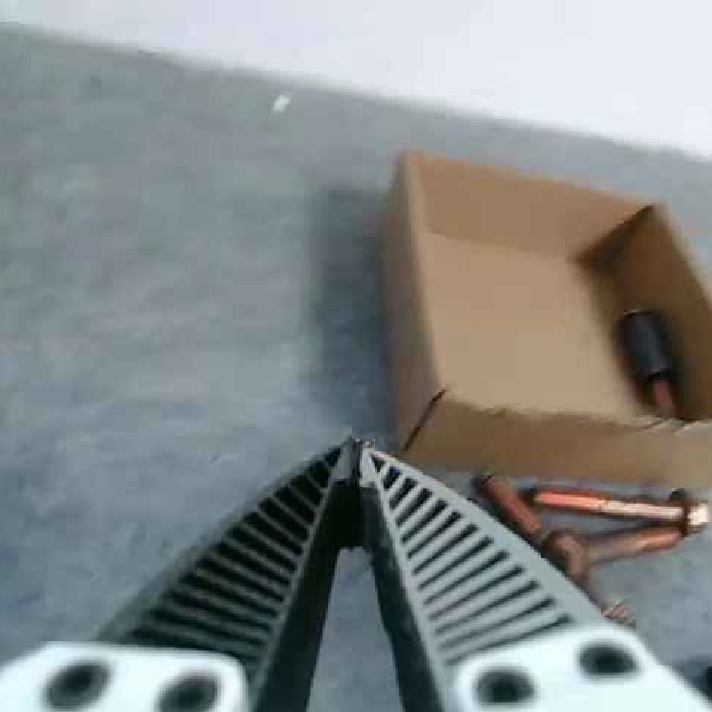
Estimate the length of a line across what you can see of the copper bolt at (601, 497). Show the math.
Actual span ≈ 7.1 cm
Opposite edges: (539, 486), (709, 517)
Span in the image = √((709 - 539)² + (517 - 486)²) = 173 px
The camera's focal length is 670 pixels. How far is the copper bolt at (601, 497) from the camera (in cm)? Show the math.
Depth = focal length · actual span / span in the image = 670 · 7.1 / 173 = 27.5 cm
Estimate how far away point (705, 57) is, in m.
0.487
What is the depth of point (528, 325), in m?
0.350
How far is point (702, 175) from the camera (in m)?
0.514
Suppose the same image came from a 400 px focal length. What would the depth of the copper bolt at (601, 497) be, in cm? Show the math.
Depth = focal length · actual span / span in the image = 400 · 7.1 / 173 = 16.4 cm
